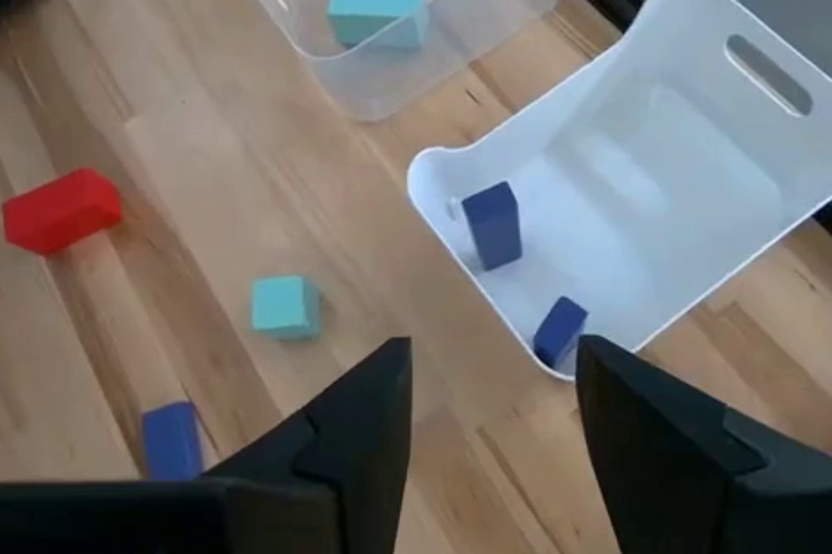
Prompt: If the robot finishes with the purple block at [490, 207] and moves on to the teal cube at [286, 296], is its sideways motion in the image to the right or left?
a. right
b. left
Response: b

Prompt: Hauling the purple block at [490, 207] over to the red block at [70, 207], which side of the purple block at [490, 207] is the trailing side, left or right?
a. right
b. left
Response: a

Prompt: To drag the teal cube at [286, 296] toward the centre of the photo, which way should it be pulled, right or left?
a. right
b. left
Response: a

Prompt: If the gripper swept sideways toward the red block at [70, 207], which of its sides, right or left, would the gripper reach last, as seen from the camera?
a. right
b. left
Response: b

